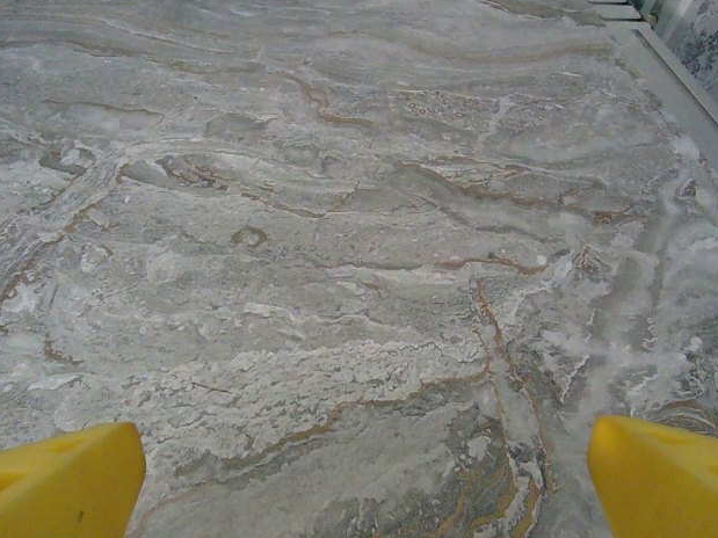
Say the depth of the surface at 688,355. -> 6.6 inches
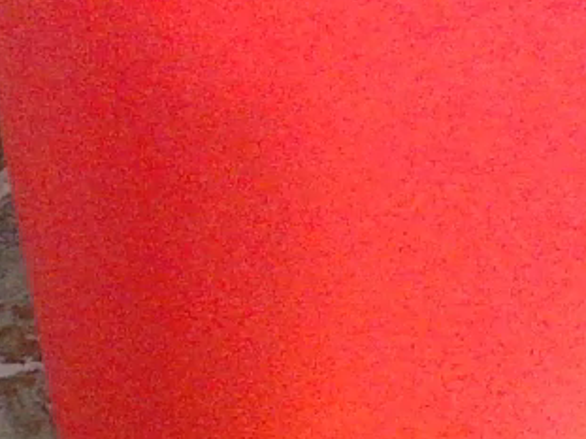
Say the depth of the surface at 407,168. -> 3.5 inches
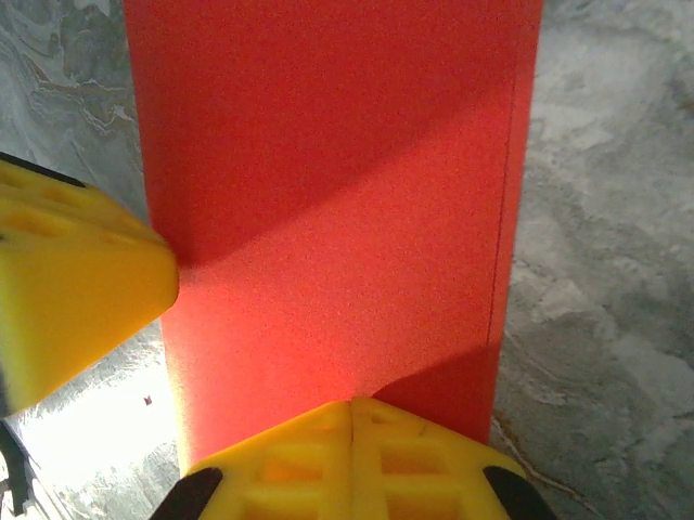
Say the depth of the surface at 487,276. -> 2.8 inches
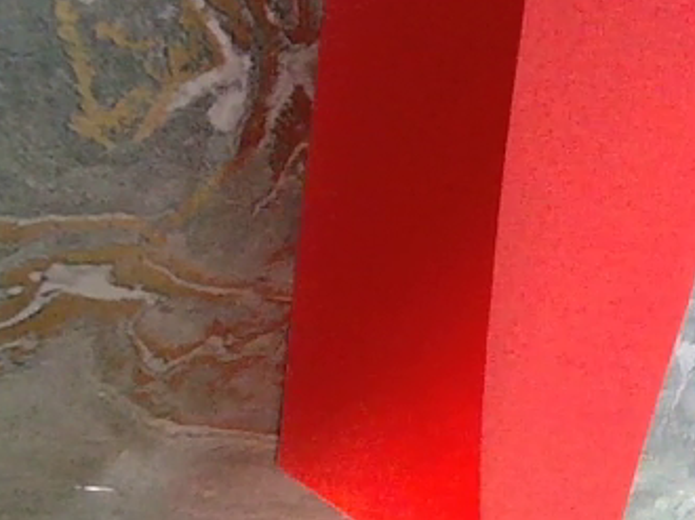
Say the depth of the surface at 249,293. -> 3.8 inches
